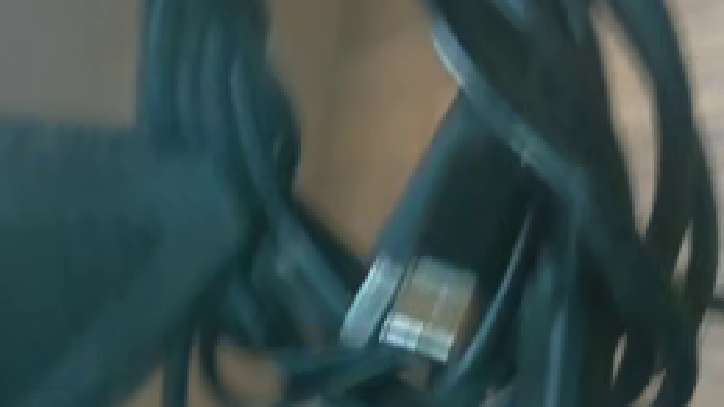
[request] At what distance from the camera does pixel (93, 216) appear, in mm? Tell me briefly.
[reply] Measured from the camera, pixel (93, 216) is 143 millimetres away.
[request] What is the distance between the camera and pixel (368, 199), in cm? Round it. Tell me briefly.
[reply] Pixel (368, 199) is at a depth of 74 centimetres.
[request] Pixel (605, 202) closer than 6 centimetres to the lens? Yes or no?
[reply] no
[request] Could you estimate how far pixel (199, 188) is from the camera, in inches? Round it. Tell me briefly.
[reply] The depth of pixel (199, 188) is 5 inches.
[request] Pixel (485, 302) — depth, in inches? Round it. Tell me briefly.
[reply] In camera coordinates, pixel (485, 302) has a depth of 5 inches.
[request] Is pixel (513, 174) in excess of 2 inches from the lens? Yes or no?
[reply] yes
